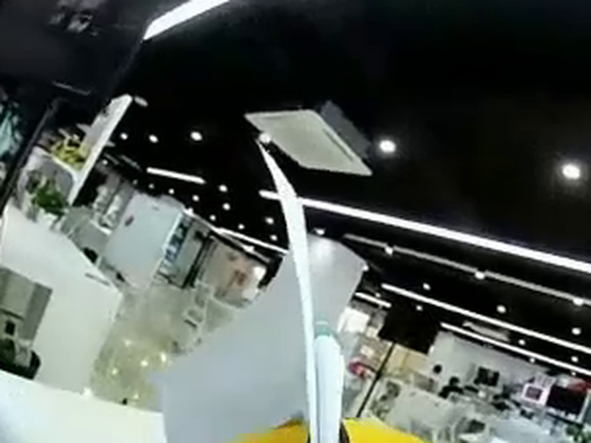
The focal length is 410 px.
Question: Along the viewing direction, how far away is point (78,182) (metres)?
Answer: 3.2

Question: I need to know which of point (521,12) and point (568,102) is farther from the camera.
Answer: point (568,102)

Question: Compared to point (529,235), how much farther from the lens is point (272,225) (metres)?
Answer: 1.7

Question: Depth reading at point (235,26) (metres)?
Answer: 3.1

